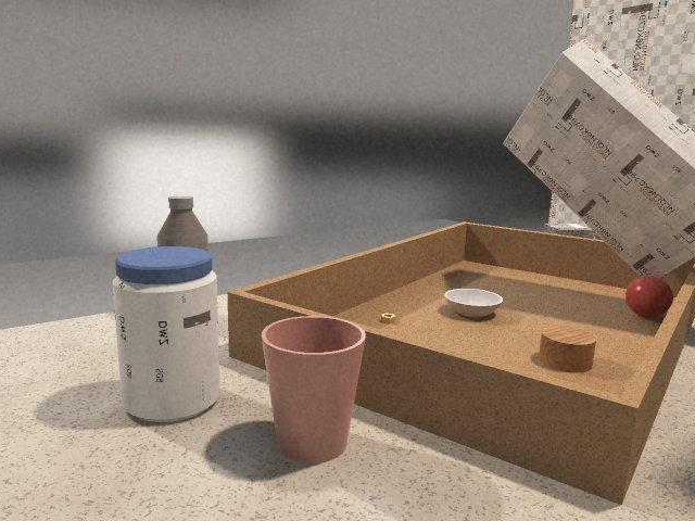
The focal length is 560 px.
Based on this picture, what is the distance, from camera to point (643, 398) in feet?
1.300

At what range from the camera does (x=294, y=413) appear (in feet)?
1.369

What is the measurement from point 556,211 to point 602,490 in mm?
939

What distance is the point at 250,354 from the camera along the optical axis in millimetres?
599

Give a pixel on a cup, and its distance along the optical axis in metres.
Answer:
[313, 383], 0.406 metres

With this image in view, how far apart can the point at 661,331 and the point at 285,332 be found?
1.139 feet

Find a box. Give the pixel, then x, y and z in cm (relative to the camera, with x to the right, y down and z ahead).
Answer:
[630, 165], at (36.2, -12.2, 72.3)

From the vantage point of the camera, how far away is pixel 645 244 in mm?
770

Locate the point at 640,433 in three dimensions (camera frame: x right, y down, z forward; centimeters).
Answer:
(21.7, 12.9, 41.9)

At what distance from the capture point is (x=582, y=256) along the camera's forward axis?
37.32 inches

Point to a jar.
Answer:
(166, 332)

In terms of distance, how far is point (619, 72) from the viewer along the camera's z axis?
71.4cm

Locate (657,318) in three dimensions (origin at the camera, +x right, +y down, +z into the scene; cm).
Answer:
(42.7, 8.0, 77.8)

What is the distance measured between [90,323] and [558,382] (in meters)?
0.563

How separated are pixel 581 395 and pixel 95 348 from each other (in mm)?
507

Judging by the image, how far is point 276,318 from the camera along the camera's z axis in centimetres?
56.5

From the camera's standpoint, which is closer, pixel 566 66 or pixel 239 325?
pixel 239 325

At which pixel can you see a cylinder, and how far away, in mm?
(567, 348), 594 mm

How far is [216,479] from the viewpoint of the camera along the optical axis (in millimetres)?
409

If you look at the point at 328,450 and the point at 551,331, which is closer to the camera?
the point at 328,450

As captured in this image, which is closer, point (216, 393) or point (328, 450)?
point (328, 450)
